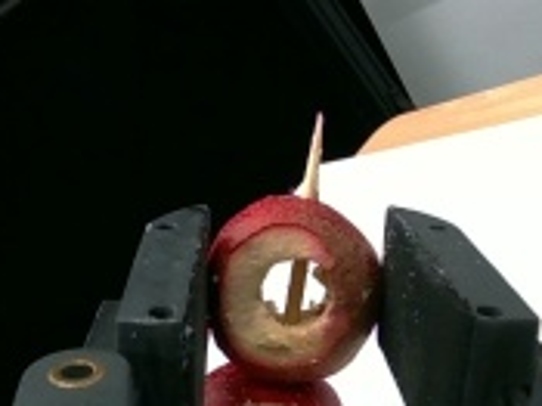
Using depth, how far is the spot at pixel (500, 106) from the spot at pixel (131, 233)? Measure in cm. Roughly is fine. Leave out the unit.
94
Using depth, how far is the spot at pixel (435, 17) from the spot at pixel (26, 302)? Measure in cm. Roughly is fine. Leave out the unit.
118
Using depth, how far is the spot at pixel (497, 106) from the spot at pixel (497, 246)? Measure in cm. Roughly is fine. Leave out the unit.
20
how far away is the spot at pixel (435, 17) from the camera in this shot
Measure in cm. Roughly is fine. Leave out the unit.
170
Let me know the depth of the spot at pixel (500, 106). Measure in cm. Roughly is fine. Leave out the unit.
52
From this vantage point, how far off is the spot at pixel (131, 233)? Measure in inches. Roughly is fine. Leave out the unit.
52
